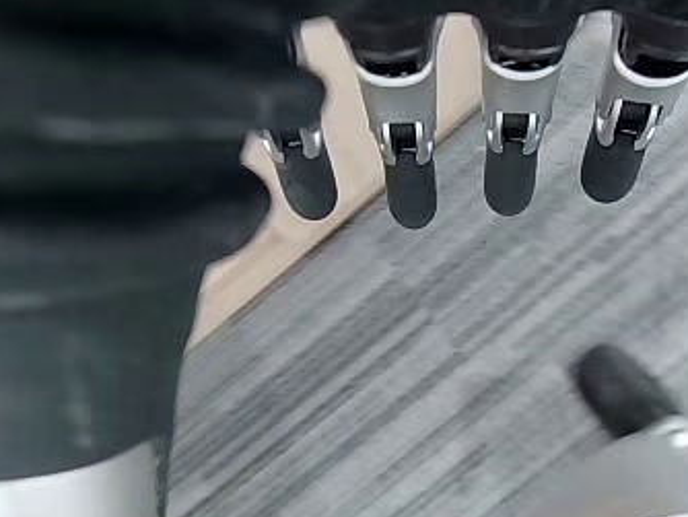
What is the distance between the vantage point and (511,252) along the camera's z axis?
674 mm

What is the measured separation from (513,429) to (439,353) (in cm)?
10.9

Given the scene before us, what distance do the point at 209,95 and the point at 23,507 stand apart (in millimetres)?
46

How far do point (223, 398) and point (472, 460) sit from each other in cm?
28.7

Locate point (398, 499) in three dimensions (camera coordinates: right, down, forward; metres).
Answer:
(0.054, 0.243, 0.632)

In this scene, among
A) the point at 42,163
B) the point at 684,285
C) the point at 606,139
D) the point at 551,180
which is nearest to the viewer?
the point at 42,163

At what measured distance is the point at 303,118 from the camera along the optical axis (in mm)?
77

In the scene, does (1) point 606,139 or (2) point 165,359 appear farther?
(1) point 606,139

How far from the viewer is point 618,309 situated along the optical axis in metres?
0.622

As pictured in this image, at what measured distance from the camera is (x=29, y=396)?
6.1 centimetres

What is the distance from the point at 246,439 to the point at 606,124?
61.9 centimetres

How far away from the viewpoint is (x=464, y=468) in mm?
621

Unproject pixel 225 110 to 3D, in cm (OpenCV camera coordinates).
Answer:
(-1.1, -1.3, 6.4)

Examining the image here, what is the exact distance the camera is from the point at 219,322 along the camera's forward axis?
2.433ft

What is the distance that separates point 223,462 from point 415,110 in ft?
2.046

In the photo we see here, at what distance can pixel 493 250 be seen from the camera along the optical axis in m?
0.681

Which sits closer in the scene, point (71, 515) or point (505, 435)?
point (71, 515)

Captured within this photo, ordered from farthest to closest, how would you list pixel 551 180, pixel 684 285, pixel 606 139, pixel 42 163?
pixel 551 180 → pixel 684 285 → pixel 606 139 → pixel 42 163

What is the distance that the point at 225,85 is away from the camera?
62 mm

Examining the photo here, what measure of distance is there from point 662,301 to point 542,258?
0.399 ft

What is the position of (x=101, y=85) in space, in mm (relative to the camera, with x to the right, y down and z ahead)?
(-18, -13, 54)

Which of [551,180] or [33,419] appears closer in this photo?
[33,419]

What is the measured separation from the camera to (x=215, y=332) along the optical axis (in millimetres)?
756
